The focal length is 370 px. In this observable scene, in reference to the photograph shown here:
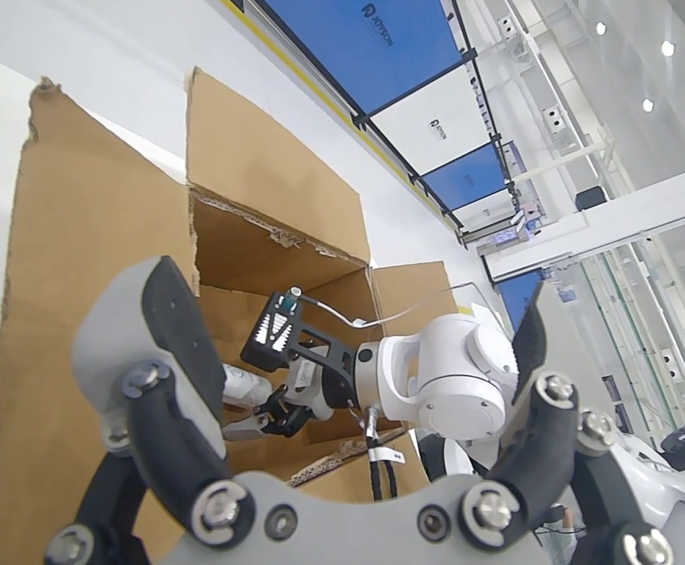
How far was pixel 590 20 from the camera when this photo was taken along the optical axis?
5.239m

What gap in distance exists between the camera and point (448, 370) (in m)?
0.313

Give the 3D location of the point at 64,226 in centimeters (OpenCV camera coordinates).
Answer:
(-13.0, -2.6, 16.9)

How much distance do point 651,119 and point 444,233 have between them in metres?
3.801

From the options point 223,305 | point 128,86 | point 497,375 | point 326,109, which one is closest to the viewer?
point 497,375

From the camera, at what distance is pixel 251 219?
34.5 cm

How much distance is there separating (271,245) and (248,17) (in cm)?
234.8

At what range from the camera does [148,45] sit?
1376mm

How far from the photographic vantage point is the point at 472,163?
4.156 meters

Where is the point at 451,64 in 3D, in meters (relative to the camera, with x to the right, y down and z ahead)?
(0.868, -1.752, 2.773)

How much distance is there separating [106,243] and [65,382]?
7.3 cm

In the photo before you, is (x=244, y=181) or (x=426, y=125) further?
(x=426, y=125)

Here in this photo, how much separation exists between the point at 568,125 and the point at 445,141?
2.920 metres

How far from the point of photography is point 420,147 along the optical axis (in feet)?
12.219

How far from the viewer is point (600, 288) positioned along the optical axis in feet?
19.900

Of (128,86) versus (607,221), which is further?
(607,221)

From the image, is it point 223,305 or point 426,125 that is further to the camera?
point 426,125

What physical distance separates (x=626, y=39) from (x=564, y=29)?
976 millimetres

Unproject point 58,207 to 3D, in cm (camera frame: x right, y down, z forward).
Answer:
(-13.2, -3.5, 16.7)

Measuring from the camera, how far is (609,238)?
5.113 meters

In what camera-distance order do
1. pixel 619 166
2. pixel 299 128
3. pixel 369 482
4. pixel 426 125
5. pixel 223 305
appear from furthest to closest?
pixel 619 166
pixel 426 125
pixel 299 128
pixel 223 305
pixel 369 482

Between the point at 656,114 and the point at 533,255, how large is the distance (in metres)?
2.825

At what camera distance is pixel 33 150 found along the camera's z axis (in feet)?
0.524
